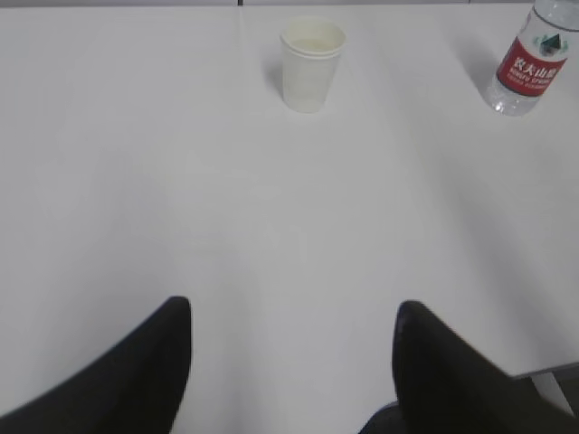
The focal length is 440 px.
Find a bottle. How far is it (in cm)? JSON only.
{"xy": [530, 65], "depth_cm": 50.5}
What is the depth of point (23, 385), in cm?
31.5
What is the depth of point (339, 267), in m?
0.400
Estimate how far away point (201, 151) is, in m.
0.475
